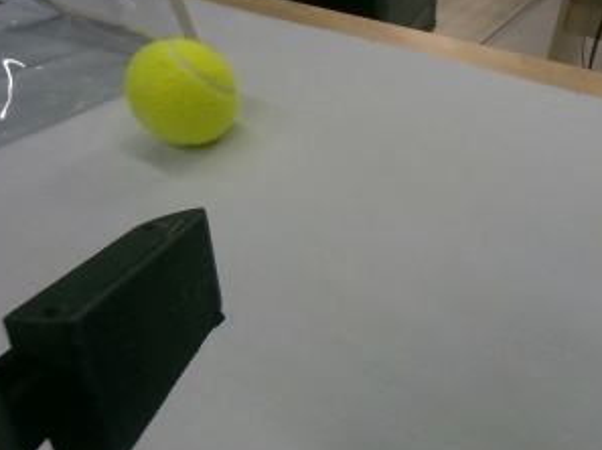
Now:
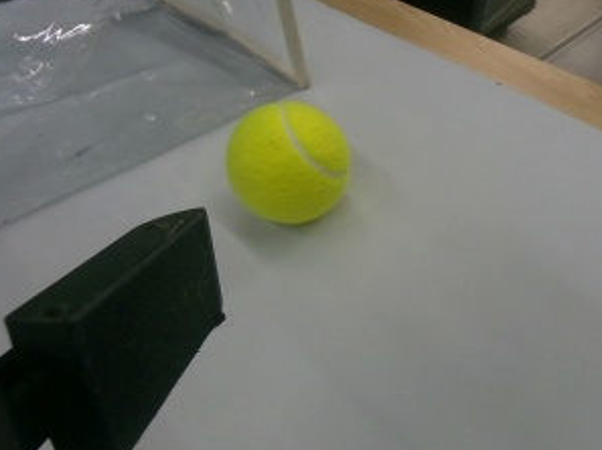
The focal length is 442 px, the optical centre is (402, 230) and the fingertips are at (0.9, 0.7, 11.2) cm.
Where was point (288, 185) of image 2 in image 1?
[180, 97]
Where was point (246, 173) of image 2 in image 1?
[142, 92]
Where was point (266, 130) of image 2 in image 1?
[155, 55]
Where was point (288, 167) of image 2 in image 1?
[177, 81]
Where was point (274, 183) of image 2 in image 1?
[168, 96]
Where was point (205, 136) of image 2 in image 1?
[110, 101]
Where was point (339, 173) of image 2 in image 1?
[227, 91]
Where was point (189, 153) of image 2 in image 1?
[97, 114]
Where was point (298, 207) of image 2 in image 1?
[194, 118]
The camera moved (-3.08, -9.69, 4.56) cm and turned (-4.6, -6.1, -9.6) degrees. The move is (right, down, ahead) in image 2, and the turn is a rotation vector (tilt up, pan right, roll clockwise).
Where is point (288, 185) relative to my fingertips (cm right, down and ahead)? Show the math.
Same point in image 1: (180, 97)
Lens distortion: small
With the camera's turn undone = (180, 97) rotated by (4.6, 6.1, 9.6) degrees = (258, 33)
Shift in y = 33 - 185 = -152 px
Pixels from centre = 33 - 230 = -197 px
Depth = (focal length * move down - pixels from centre * move ahead) / shift = (442 * (-9.69) - (-197) * 4.56) / (-152) = (-4282.98 - (-898.32)) / (-152) = -3384.66 / (-152) = 22.3 cm
Right of the camera = (x - centre x) * depth / focal length = (288 - 402) * 22.3 / 442 = -5.8 cm
Down from the camera = (y - centre y) * depth / focal length = (185 - 230) * 22.3 / 442 = -2.3 cm
Offset = (right, down, depth) - fingertips = (-5.8, -2.3, 22.3) - (0.9, 0.7, 11.2) = (-6.7, -3.0, 11.1) cm
Between the fingers? no
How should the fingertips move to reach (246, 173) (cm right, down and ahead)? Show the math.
Same point in image 1: (142, 92)
Lens distortion: small
With the camera's turn undone = (142, 92) rotated by (4.6, 6.1, 9.6) degrees = (223, 23)
Shift in y = 23 - 173 = -150 px
Pixels from centre = 23 - 230 = -207 px
Depth = (focal length * move down - pixels from centre * move ahead) / shift = (442 * (-9.69) - (-207) * 4.56) / (-150) = (-4282.98 - (-943.92)) / (-150) = -3339.06 / (-150) = 22.3 cm
Right of the camera = (x - centre x) * depth / focal length = (246 - 402) * 22.3 / 442 = -7.9 cm
Down from the camera = (y - centre y) * depth / focal length = (173 - 230) * 22.3 / 442 = -2.9 cm
Offset = (right, down, depth) - fingertips = (-7.9, -2.9, 22.3) - (0.9, 0.7, 11.2) = (-8.8, -3.6, 11.1) cm
Between the fingers? no
